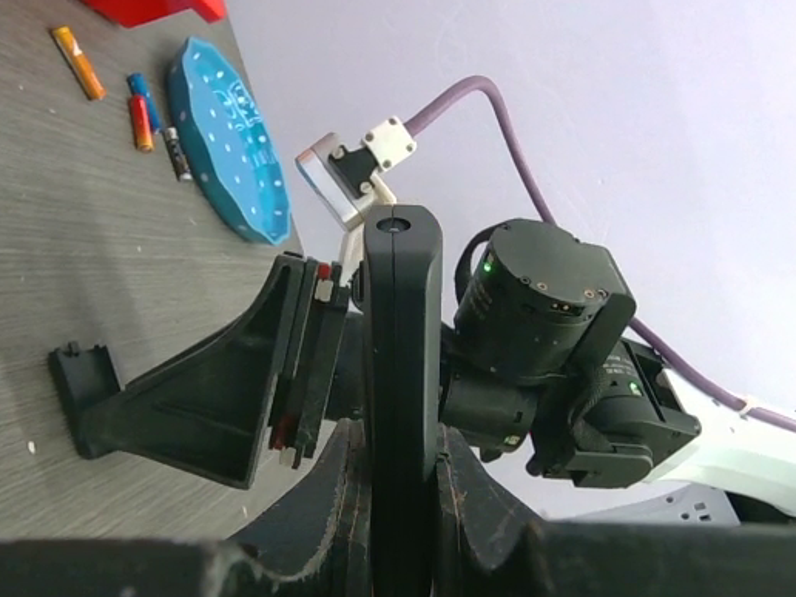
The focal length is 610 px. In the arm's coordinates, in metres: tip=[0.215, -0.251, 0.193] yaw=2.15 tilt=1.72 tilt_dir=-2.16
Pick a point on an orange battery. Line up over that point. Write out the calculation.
Orange battery: at (64, 36)
Spot straight below the gripper: left of the picture
Gap right in the picture ≈ -0.170 m, ignoring height (the point only appears right of the landing spot because of the viewpoint)
Gap up in the picture ≈ 0.296 m
Picture right, in the arm's axes = (cos(yaw), sin(yaw)) = (cos(2.15), sin(2.15)) = (-0.547, 0.837)
Picture up, in the arm's axes = (-sin(yaw), cos(yaw)) = (-0.837, -0.547)
Move = gap right × picture right + gap up × picture up = -0.170 × (-0.547, 0.837) + 0.296 × (-0.837, -0.547) = (-0.155, -0.304) m
Goal = tip + move = (0.215, -0.251) + (-0.155, -0.304) = (0.060, -0.555) m
Length of the move = √((-0.155)² + (-0.304)²) = 0.341 m
Already lined up (within 0.02 m)? 0.341 ≥ 0.02, so no
